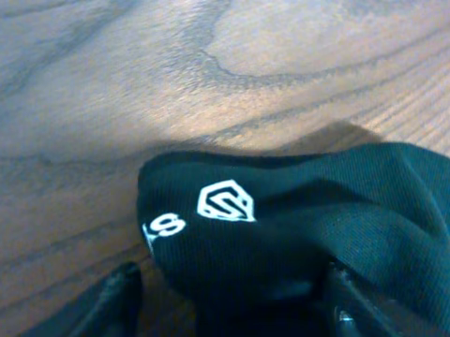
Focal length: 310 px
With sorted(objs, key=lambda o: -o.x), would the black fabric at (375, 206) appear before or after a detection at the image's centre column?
Before
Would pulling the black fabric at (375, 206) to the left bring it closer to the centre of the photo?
Yes
